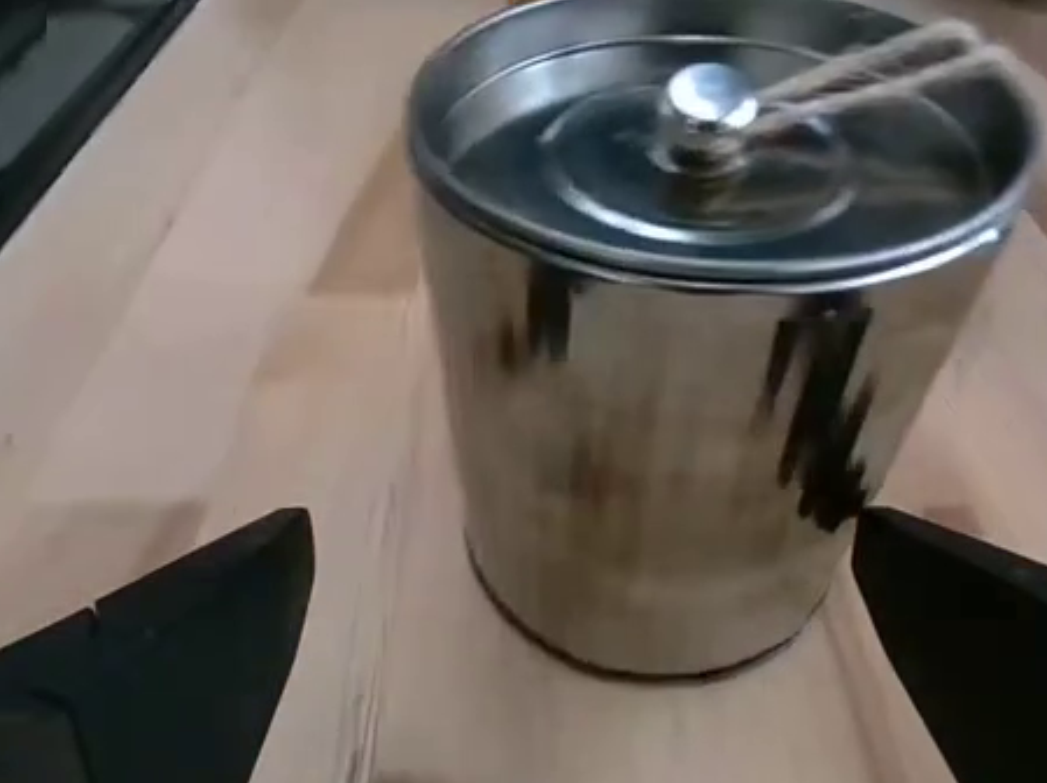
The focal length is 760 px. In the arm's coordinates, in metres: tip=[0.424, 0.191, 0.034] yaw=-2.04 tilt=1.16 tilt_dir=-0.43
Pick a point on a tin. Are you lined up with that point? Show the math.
Tin: pixel (712, 313)
Going straight down, the gripper lands at: (601, 537)
Gap right in the image ≈ 0.011 m
Gap up in the image ≈ -0.007 m (as if seen from straight overhead; perspective puts the point's pixel above the landing spot)
Image right, in the arm's axes = (cos(yaw), sin(yaw)) = (cos(-2.04), sin(-2.04)) = (-0.452, -0.892)
Image up, in the arm's axes = (-sin(yaw), cos(yaw)) = (0.892, -0.452)
Move = gap right × image right + gap up × image up = 0.011 × (-0.452, -0.892) + (-0.007) × (0.892, -0.452) = (-0.011, -0.007) m
Goal = tip + move = (0.424, 0.191) + (-0.011, -0.007) = (0.413, 0.184) m
Length of the move = √((-0.011)² + (-0.007)²) = 0.013 m
Lined up (within 0.02 m)? 0.013 < 0.02, so yes
